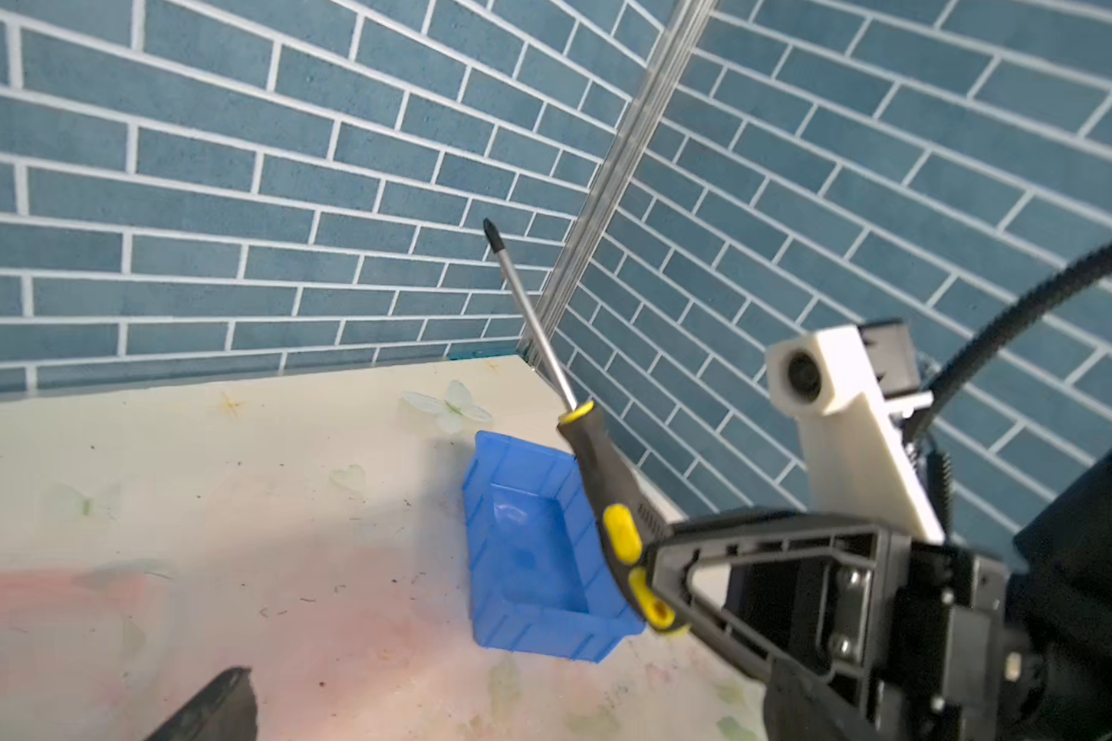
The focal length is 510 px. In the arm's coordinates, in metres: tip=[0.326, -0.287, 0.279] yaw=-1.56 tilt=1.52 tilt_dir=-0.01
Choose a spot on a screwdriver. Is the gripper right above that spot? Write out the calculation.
Screwdriver: pixel (629, 525)
Where the gripper would land: below the image
Offset right in the image: about 0.050 m
Offset up in the image: about 0.066 m
Image right, in the arm's axes = (cos(yaw), sin(yaw)) = (cos(-1.56), sin(-1.56)) = (0.011, -1.000)
Image up, in the arm's axes = (-sin(yaw), cos(yaw)) = (1.000, 0.011)
Move = offset right * image right + offset up * image up = 0.050 * (0.011, -1.000) + 0.066 * (1.000, 0.011) = (0.067, -0.049) m
New position = tip + move = (0.326, -0.287) + (0.067, -0.049) = (0.393, -0.336) m
Distance to move = sqrt(0.067^2 + (-0.049)^2) = 0.083 m
Lined up (within 0.02 m)? 0.083 >= 0.02, so no
